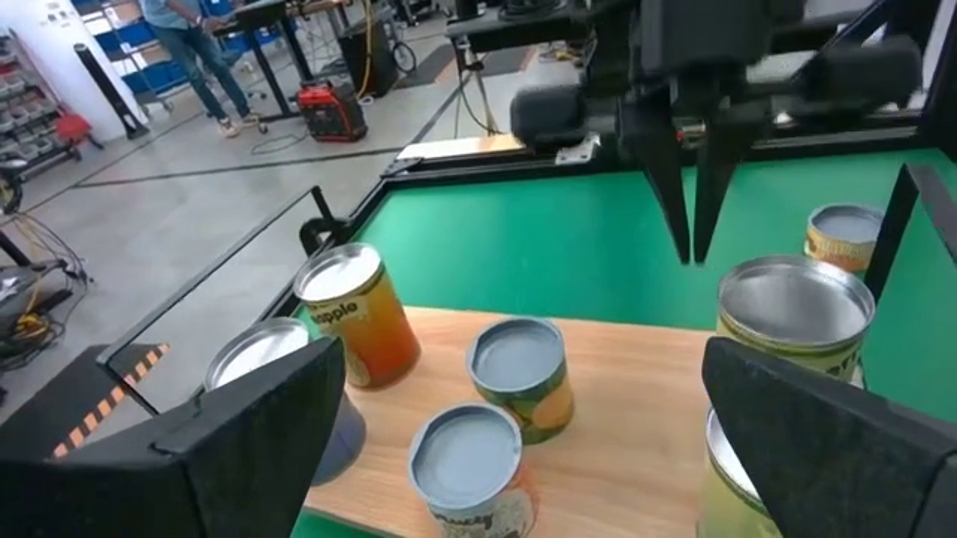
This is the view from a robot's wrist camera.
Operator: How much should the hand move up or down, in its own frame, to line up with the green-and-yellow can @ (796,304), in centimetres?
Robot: 4 centimetres down.
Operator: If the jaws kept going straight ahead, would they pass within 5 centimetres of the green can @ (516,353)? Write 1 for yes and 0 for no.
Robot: 0
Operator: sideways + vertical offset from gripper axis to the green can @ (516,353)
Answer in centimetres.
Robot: 1 centimetre right; 10 centimetres down.
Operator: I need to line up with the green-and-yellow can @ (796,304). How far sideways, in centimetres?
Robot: 14 centimetres right.
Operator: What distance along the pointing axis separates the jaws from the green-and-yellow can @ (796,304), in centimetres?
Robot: 12 centimetres.
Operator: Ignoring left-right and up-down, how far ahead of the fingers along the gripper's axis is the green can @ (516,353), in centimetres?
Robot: 18 centimetres.
